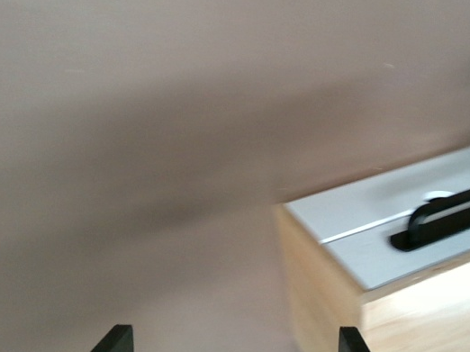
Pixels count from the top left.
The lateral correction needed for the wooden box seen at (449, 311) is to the right.
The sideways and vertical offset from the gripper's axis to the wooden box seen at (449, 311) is 0.19 metres to the right and 0.06 metres down.
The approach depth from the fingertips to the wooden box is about 0.16 metres.
